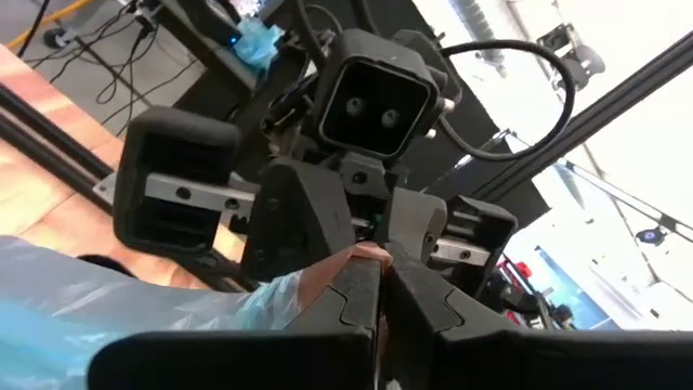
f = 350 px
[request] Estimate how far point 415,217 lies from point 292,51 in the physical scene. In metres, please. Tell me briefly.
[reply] Somewhere around 0.396 m.
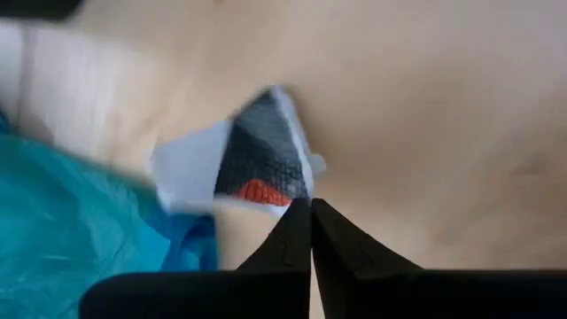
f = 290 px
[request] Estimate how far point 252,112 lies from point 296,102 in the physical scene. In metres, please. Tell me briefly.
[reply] Somewhere around 0.022 m.
